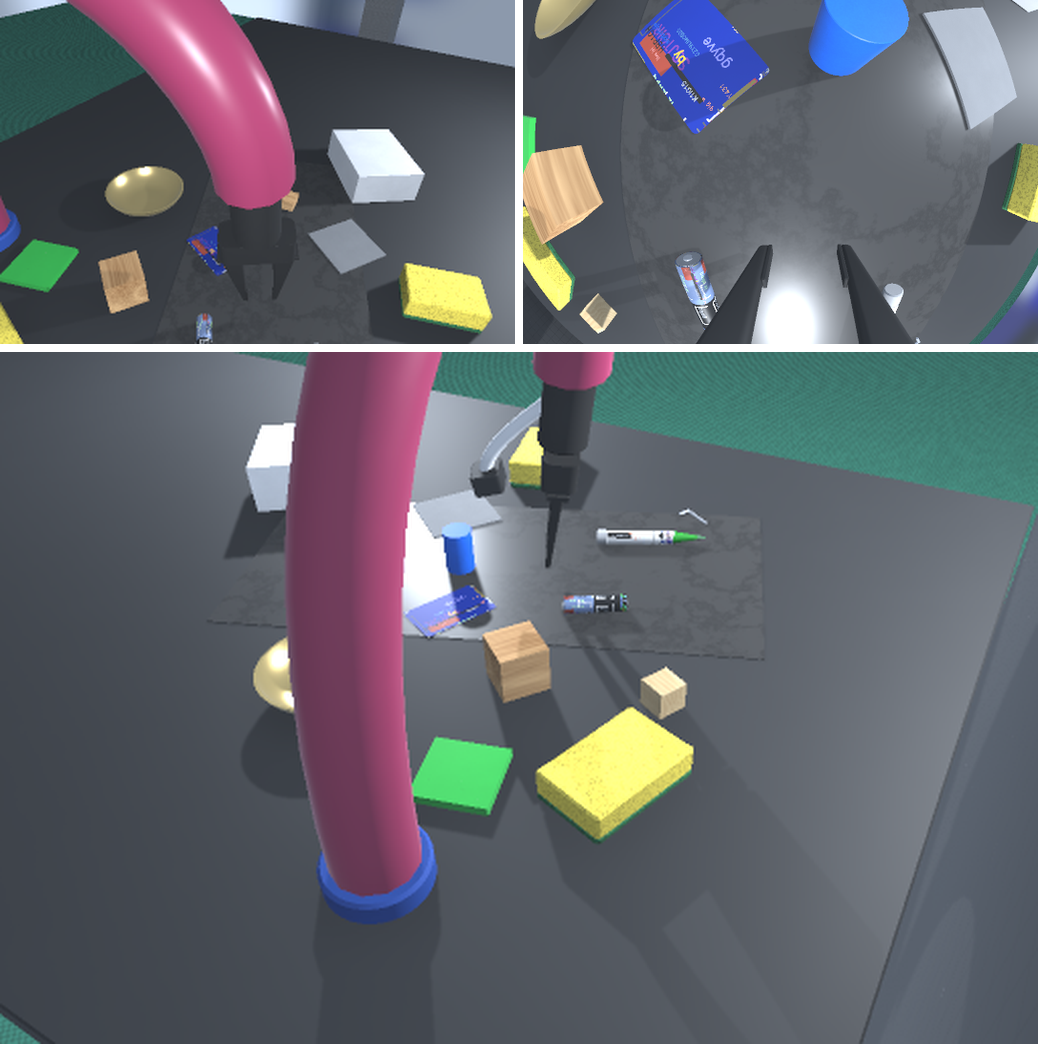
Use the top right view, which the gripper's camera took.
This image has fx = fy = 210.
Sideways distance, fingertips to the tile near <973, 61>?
12.6 cm to the right
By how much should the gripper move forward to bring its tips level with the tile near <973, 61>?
5.0 cm
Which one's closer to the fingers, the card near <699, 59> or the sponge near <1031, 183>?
The card
